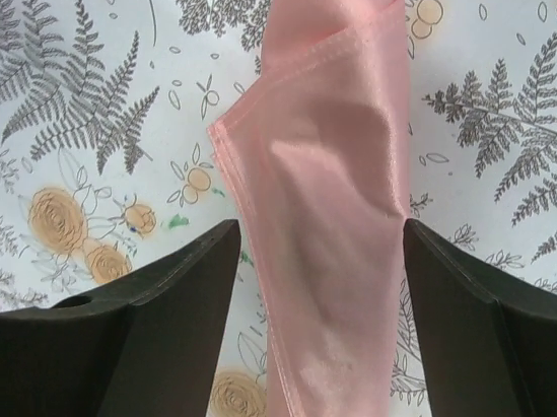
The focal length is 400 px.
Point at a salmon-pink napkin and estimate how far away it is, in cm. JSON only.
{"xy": [310, 147], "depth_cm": 15.5}
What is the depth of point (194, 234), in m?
0.208
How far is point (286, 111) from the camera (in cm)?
15.3
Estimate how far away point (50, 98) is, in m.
0.213
